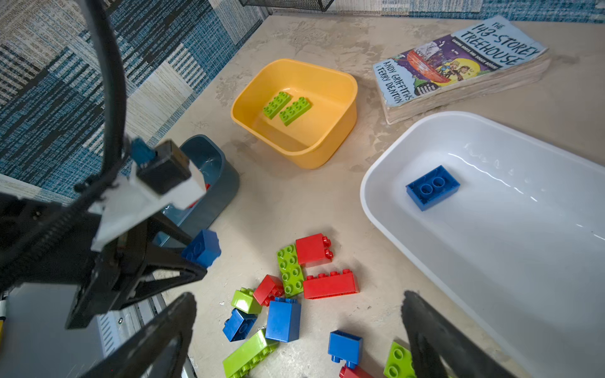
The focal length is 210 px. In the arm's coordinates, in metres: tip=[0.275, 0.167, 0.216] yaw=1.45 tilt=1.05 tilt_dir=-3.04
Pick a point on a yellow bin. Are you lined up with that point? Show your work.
Yellow bin: at (288, 138)
Spot straight below the gripper: (362, 320)
Gap right in the picture ≈ -0.103 m
Gap up in the picture ≈ 0.303 m
Picture right, in the arm's axes = (cos(yaw), sin(yaw)) = (cos(1.45), sin(1.45)) = (0.121, 0.993)
Picture up, in the arm's axes = (-sin(yaw), cos(yaw)) = (-0.993, 0.121)
Move = gap right × picture right + gap up × picture up = -0.103 × (0.121, 0.993) + 0.303 × (-0.993, 0.121) = (-0.313, -0.066) m
Goal = tip + move = (0.275, 0.167) + (-0.313, -0.066) = (-0.038, 0.101) m
Distance to move = √((-0.313)² + (-0.066)²) = 0.320 m
Lined up (within 0.02 m)? 0.320 ≥ 0.02, so no
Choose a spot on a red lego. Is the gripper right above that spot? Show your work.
Red lego: at (332, 285)
Spot straight below the gripper: (362, 320)
Gap right in the picture ≈ -0.025 m
Gap up in the picture ≈ 0.034 m
Picture right, in the arm's axes = (cos(yaw), sin(yaw)) = (cos(1.45), sin(1.45)) = (0.121, 0.993)
Picture up, in the arm's axes = (-sin(yaw), cos(yaw)) = (-0.993, 0.121)
Move = gap right × picture right + gap up × picture up = -0.025 × (0.121, 0.993) + 0.034 × (-0.993, 0.121) = (-0.037, -0.021) m
Goal = tip + move = (0.275, 0.167) + (-0.037, -0.021) = (0.238, 0.146) m
Distance to move = √((-0.037)² + (-0.021)²) = 0.043 m
Lined up (within 0.02 m)? 0.043 ≥ 0.02, so no
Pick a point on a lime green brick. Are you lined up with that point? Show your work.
Lime green brick: at (293, 277)
Spot straight below the gripper: (362, 320)
Gap right in the picture ≈ -0.088 m
Gap up in the picture ≈ 0.049 m
Picture right, in the arm's axes = (cos(yaw), sin(yaw)) = (cos(1.45), sin(1.45)) = (0.121, 0.993)
Picture up, in the arm's axes = (-sin(yaw), cos(yaw)) = (-0.993, 0.121)
Move = gap right × picture right + gap up × picture up = -0.088 × (0.121, 0.993) + 0.049 × (-0.993, 0.121) = (-0.059, -0.081) m
Goal = tip + move = (0.275, 0.167) + (-0.059, -0.081) = (0.216, 0.086) m
Distance to move = √((-0.059)² + (-0.081)²) = 0.100 m
Lined up (within 0.02 m)? 0.100 ≥ 0.02, so no
